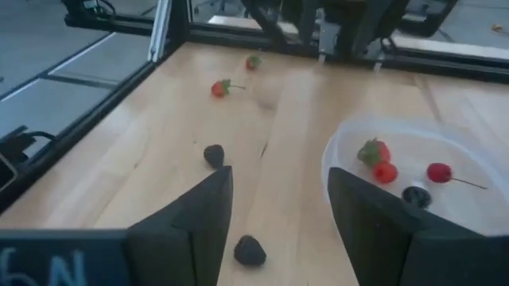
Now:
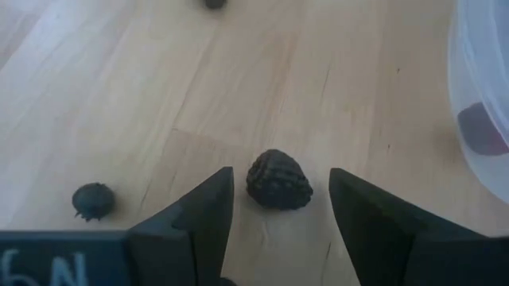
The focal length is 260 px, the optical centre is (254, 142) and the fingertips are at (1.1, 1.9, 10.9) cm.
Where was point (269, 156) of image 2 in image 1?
[243, 237]
